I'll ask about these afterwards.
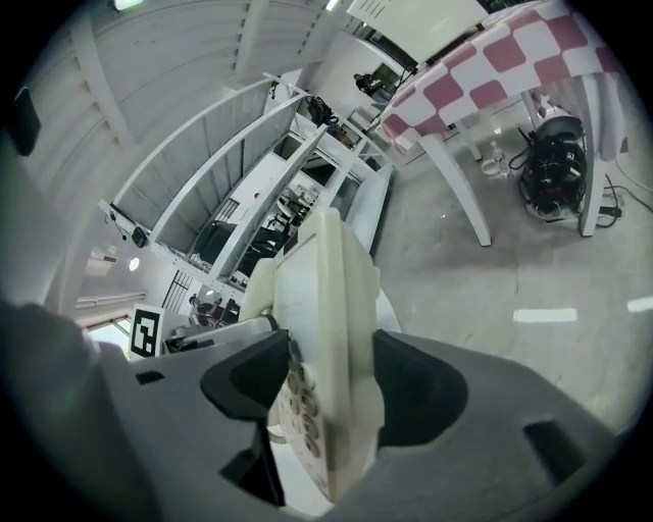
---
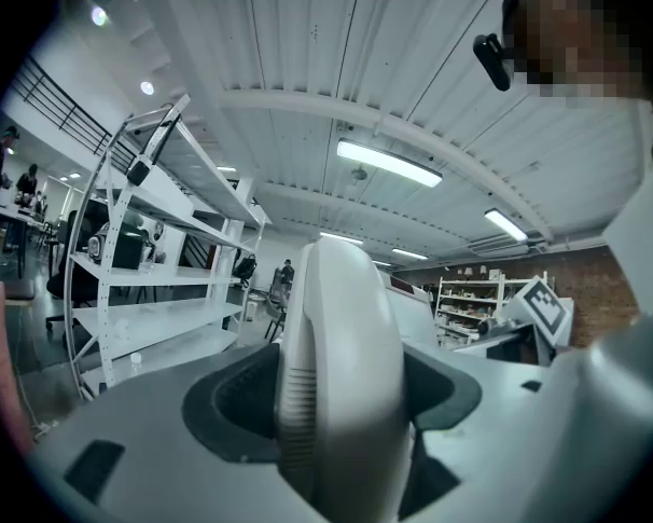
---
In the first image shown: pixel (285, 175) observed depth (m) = 1.02
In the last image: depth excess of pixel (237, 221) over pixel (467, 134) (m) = 1.39
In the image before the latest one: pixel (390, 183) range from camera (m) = 1.80
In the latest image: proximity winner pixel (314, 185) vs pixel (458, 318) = pixel (314, 185)
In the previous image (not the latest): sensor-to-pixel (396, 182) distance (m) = 1.66
